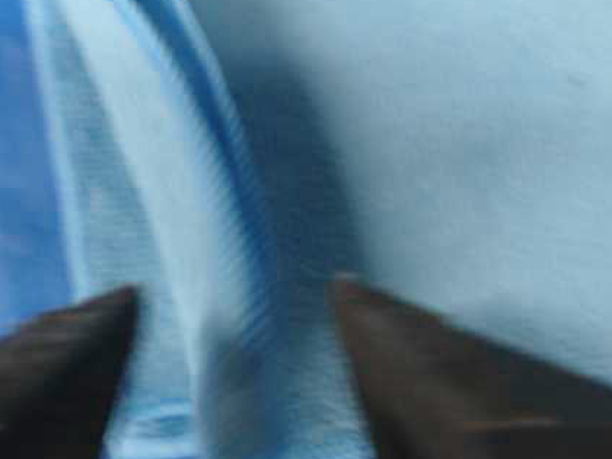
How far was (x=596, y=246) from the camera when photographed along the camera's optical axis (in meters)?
0.210

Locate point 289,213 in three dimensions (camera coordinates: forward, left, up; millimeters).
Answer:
(219, 4, 4)

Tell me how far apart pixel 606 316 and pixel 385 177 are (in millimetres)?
57

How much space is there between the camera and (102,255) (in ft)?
0.732

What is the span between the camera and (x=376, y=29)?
22.1 centimetres

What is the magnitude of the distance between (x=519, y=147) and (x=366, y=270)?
43mm

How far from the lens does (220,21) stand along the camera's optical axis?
227 mm

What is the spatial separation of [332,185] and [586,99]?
59 millimetres

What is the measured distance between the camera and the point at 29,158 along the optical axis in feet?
0.762

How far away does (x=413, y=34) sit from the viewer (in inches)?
8.66

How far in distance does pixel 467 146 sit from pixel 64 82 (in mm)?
97

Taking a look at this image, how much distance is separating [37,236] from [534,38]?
12.6 centimetres

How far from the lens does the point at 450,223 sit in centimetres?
21.4

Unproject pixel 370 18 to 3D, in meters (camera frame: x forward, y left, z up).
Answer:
(0.222, -0.015, 0.049)

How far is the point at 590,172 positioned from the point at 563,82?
21 millimetres

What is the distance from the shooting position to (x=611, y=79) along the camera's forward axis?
8.44 inches

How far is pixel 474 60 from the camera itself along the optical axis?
218 mm

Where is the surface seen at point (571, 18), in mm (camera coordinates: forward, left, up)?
(217, -59, 47)
